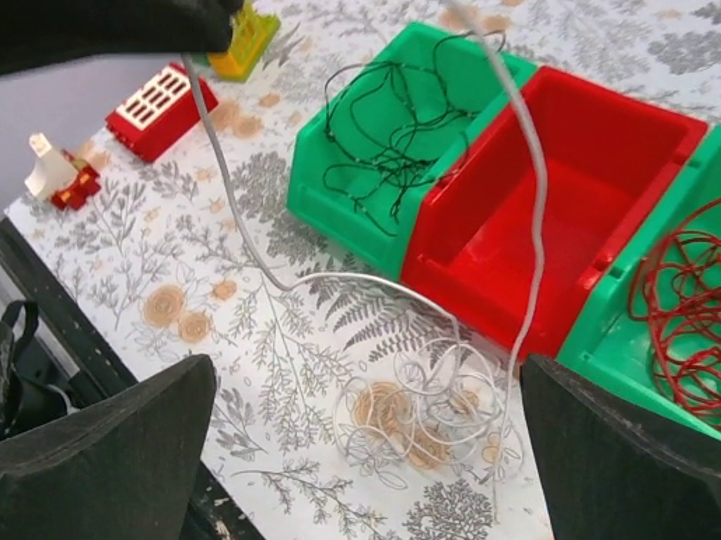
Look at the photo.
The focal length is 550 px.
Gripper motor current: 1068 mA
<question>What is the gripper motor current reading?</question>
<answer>The gripper motor current is 1068 mA.</answer>
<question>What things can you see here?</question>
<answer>There are green bins, a red bin, white, black and red cords, some toy-like blocks and dark gripper parts.</answer>
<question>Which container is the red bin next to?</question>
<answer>The green bin with dark cords</answer>
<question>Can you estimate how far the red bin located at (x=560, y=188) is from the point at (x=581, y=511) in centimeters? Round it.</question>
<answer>Just about 36 cm.</answer>
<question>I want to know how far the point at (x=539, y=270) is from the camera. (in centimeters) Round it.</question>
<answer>I'd estimate 39 cm.</answer>
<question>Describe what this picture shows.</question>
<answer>A gripper is over a table with a floral-patterned surface, where a tangled white cord is partly lifted near green and red bins, some of which hold other tangled cords.</answer>
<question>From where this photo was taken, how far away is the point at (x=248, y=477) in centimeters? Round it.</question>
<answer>I'd say 38 cm.</answer>
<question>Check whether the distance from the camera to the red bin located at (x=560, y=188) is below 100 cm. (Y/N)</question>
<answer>Y</answer>
